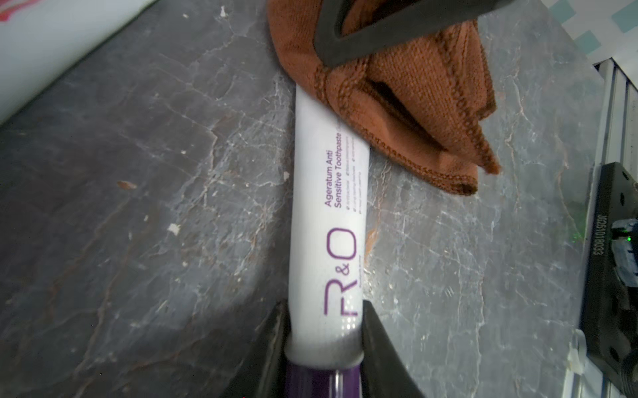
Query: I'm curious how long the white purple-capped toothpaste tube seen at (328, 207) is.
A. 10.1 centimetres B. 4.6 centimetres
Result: A
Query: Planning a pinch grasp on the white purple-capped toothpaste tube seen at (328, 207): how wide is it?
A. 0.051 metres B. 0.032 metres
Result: B
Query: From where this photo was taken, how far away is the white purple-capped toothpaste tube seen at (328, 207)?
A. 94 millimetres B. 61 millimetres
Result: A
